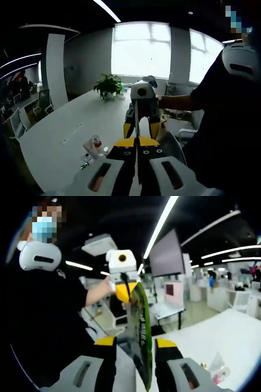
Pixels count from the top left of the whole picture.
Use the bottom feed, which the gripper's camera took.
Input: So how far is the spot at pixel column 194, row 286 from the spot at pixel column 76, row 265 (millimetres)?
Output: 5214 millimetres
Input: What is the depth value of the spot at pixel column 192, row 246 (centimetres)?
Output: 297.0 centimetres
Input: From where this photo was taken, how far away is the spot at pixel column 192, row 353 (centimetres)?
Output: 32.7 centimetres
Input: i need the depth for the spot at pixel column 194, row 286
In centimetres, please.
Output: 295.4 centimetres
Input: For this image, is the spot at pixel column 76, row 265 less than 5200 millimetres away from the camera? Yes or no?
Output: yes
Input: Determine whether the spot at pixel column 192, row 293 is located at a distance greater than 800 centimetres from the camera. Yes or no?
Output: no
